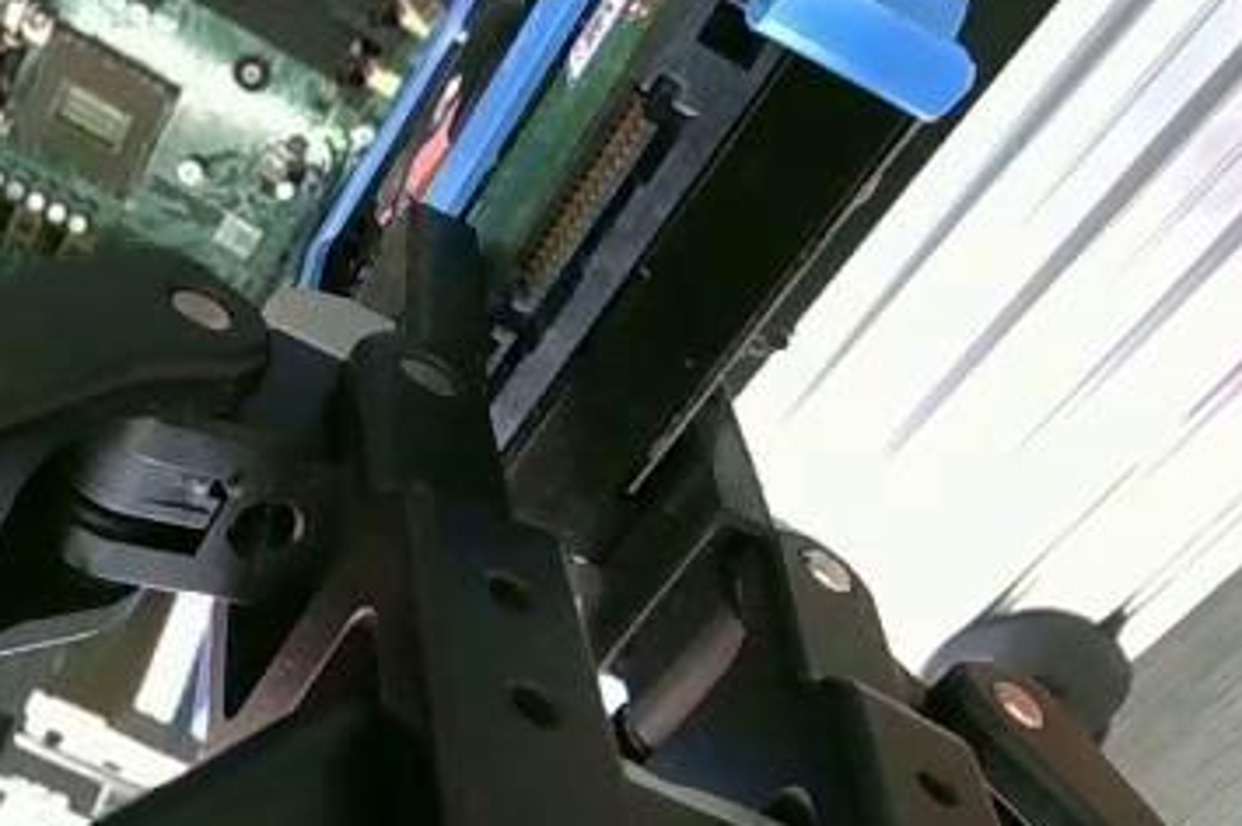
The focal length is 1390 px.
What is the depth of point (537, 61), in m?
0.146
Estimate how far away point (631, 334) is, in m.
0.138
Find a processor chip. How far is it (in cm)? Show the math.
Pixel: (89, 103)
Endpoints: (30, 78), (155, 141)
Apparent size = √((155 − 30)² + (141 − 78)²) = 140 px
Physical size ≈ 4.3 cm
Distance from the camera = focal length × physical size ÷ apparent size = 1390 × 4.3 ÷ 140 = 42.7 cm
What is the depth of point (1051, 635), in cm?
52.3
